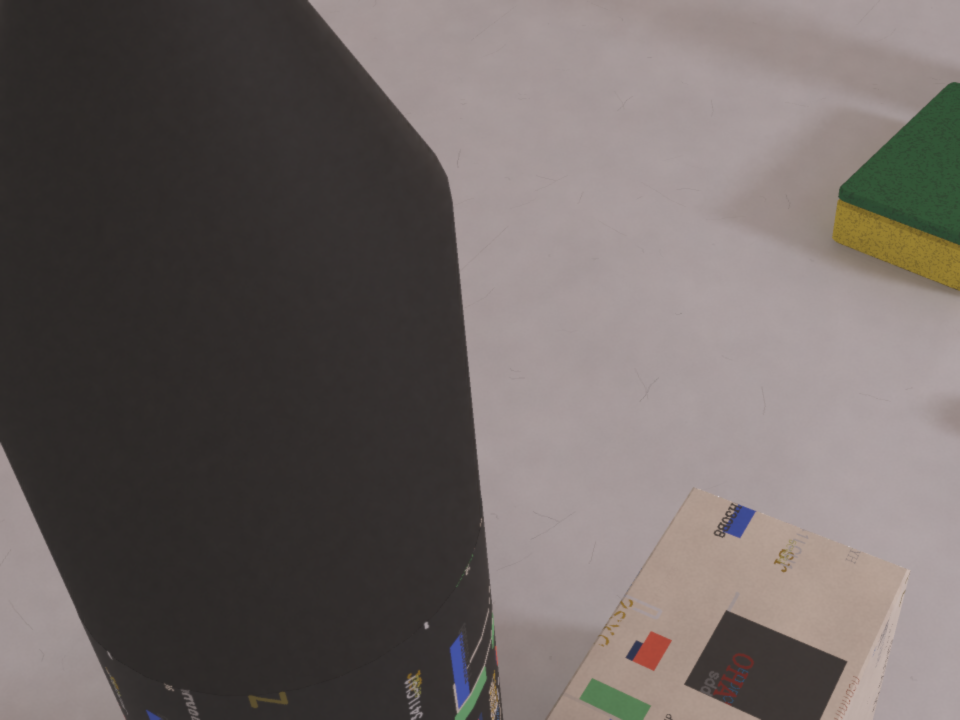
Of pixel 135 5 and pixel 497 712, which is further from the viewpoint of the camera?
pixel 497 712

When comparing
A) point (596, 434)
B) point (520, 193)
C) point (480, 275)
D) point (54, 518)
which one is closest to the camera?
point (54, 518)

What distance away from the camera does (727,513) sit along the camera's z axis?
0.370 m

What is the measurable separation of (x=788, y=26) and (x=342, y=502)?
582 mm

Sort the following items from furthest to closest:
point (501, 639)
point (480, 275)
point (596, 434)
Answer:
point (480, 275), point (596, 434), point (501, 639)

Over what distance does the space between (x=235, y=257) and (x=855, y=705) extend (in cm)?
22.6

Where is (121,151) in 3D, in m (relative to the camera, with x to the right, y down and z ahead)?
(-0.050, -0.029, 0.182)

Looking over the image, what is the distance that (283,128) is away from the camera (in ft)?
0.623

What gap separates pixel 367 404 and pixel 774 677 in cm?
16.9

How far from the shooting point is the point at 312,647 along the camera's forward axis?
0.237 meters

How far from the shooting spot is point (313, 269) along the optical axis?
194mm

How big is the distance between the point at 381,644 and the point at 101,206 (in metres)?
0.104

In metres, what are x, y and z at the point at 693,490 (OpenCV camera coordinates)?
(0.062, 0.038, 0.377)

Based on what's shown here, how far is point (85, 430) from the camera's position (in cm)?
19.8

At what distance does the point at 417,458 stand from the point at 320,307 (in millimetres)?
42

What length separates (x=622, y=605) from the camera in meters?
0.349

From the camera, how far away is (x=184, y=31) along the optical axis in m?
0.180

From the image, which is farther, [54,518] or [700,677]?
[700,677]

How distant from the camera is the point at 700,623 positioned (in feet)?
1.125

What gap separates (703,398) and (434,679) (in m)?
0.270

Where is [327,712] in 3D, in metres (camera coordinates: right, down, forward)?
(-0.030, 0.068, 0.251)

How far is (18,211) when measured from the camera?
0.622ft

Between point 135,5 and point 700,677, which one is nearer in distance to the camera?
point 135,5
